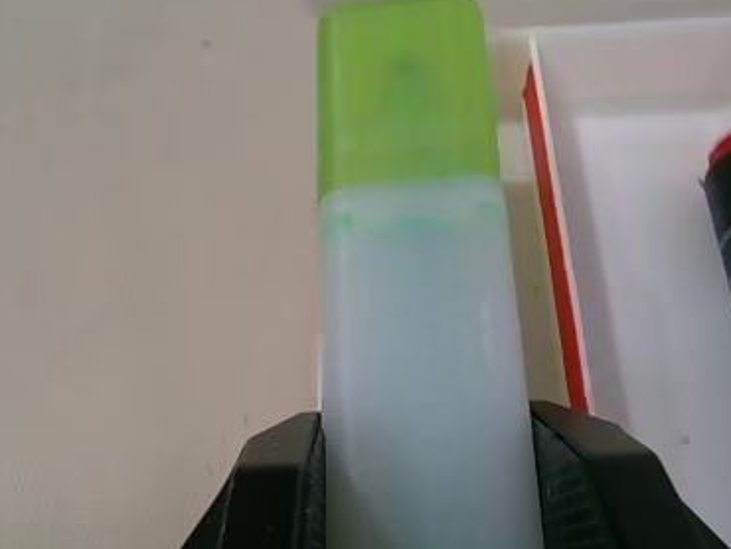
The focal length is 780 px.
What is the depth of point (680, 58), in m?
0.140
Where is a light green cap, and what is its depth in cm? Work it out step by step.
Position in the image: (406, 113)
Edge pixels: (318, 100), (491, 84)
Size in pixels = sqrt((491 - 318)**2 + (100 - 84)**2) = 174 px
Actual size ~ 2.4 cm
Depth = focal length * actual size / size in pixels = 780 * 2.4 / 174 = 10.8 cm
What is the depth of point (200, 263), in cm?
13.9
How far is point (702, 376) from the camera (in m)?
0.130
